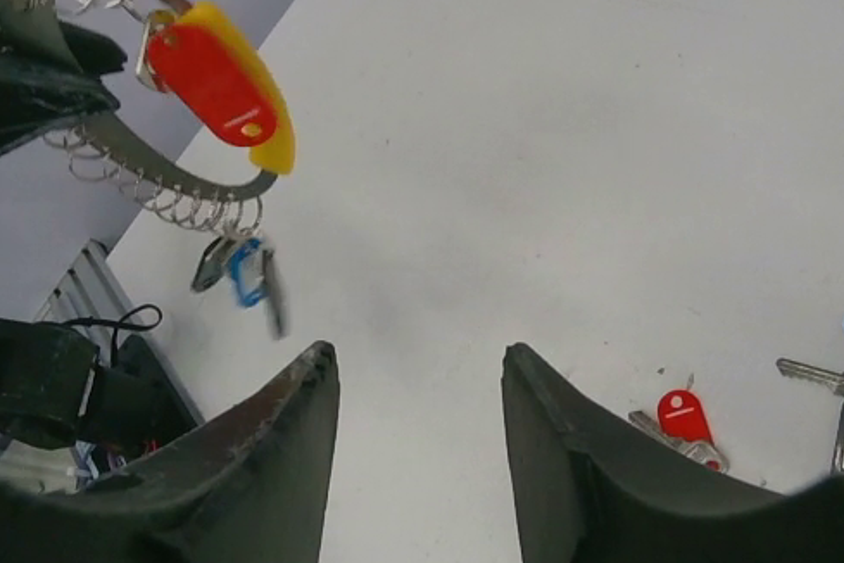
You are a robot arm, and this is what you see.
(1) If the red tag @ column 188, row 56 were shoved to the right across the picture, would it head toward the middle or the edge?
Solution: The middle
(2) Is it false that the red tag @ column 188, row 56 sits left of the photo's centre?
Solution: No
